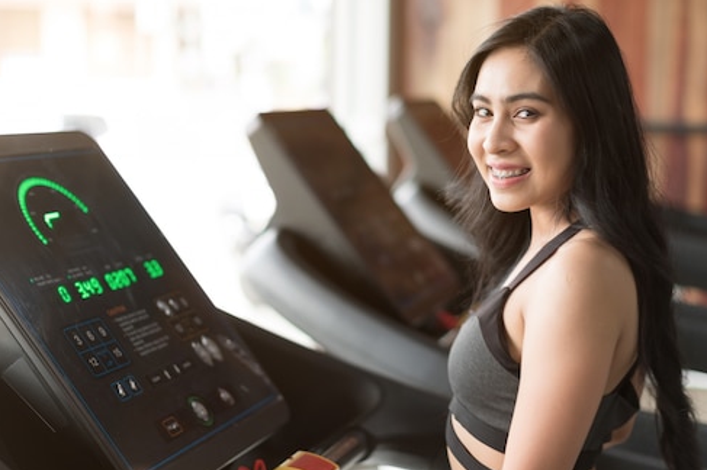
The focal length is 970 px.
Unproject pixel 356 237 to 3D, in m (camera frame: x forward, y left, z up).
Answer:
(2.50, -0.01, -0.01)

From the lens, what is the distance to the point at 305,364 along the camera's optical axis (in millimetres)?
1840

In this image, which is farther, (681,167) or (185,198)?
(681,167)

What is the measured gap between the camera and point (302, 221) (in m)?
2.46

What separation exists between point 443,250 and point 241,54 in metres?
1.31

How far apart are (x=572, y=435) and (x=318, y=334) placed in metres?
1.13

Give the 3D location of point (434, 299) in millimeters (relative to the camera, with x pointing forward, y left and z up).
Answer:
(2652, -222, -177)

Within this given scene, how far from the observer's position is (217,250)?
4186 mm

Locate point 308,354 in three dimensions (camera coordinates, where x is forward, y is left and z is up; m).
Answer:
(1.85, 0.09, -0.23)

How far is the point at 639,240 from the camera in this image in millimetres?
1309

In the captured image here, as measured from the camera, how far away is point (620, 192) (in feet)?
4.31

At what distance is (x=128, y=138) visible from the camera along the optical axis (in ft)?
10.2

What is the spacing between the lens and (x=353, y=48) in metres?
4.62

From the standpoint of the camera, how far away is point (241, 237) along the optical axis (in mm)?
3898

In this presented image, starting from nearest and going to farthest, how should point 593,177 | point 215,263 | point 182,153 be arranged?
point 593,177
point 182,153
point 215,263

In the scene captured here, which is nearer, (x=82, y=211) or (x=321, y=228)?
(x=82, y=211)

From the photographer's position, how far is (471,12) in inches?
188

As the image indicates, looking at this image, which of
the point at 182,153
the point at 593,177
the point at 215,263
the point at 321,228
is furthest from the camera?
the point at 215,263

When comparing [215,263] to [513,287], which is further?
[215,263]

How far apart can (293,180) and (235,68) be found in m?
1.55

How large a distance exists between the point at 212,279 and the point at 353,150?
1501 millimetres

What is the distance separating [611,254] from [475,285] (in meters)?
0.53

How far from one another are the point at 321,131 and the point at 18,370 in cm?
149
